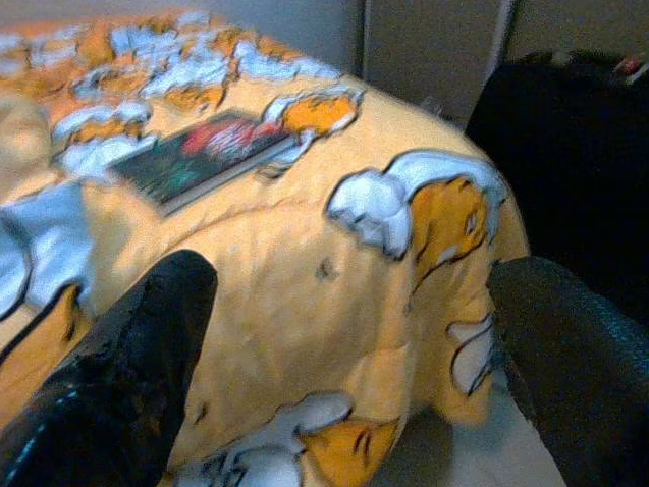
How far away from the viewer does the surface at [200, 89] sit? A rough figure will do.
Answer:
Roughly 27 in
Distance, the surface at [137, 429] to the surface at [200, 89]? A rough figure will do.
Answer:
Roughly 28 in
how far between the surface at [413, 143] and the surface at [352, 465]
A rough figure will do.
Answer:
Roughly 16 in
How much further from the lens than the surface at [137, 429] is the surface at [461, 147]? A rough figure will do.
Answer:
Roughly 18 in
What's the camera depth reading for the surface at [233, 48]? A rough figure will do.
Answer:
Roughly 34 in
